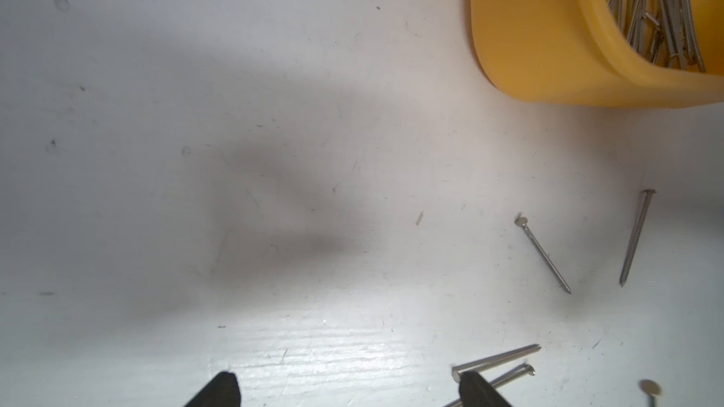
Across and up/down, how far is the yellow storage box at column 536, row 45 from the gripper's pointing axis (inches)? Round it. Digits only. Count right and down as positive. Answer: +3, -4
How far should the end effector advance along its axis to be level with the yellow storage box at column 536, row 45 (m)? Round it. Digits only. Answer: 0.08
